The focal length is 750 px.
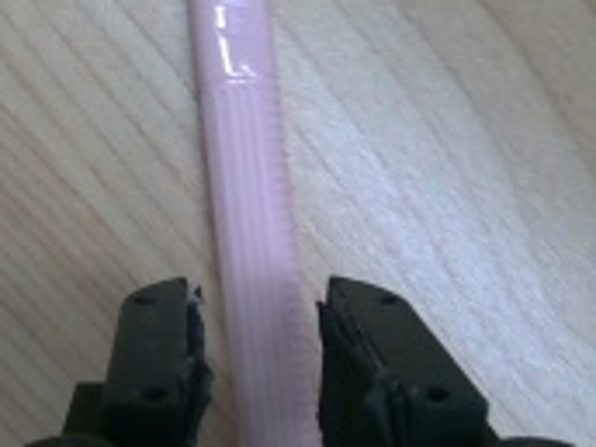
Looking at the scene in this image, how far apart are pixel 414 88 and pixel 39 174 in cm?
6.5

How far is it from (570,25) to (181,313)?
0.09 metres

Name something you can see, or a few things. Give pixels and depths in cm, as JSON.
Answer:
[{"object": "pink toothbrush", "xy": [247, 230], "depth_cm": 12.6}]

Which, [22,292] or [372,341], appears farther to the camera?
[22,292]

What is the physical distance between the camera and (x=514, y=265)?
0.13 meters

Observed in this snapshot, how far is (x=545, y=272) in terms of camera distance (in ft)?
0.44

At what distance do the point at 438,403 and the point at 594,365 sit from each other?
0.07m

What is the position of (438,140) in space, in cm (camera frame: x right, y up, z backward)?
(2.3, 1.4, -13.3)

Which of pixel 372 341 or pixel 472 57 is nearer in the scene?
pixel 372 341

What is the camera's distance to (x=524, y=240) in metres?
0.13

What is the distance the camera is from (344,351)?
0.290ft

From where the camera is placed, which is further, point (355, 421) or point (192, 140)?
point (192, 140)

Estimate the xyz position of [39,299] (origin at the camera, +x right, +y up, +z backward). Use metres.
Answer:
(-0.044, -0.013, -0.122)

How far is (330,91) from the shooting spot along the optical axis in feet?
0.43

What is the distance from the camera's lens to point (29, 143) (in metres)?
0.12

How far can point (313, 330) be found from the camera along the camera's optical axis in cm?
12.7

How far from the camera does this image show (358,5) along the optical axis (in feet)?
0.44
